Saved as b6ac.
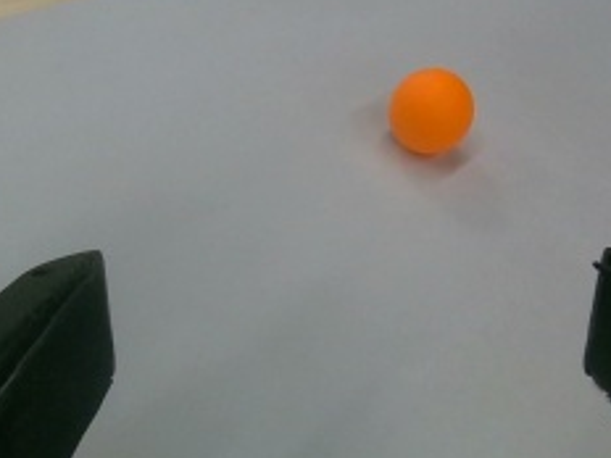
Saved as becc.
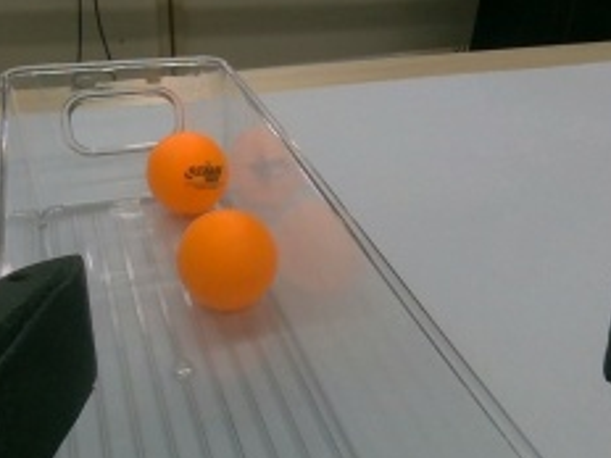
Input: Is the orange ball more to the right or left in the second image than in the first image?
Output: left
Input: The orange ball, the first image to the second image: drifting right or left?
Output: left
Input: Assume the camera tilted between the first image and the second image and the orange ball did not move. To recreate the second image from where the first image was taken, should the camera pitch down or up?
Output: up
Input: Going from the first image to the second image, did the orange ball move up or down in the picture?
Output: down
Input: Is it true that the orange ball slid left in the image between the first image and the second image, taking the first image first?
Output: yes
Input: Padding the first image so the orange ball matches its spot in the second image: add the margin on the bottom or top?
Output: top
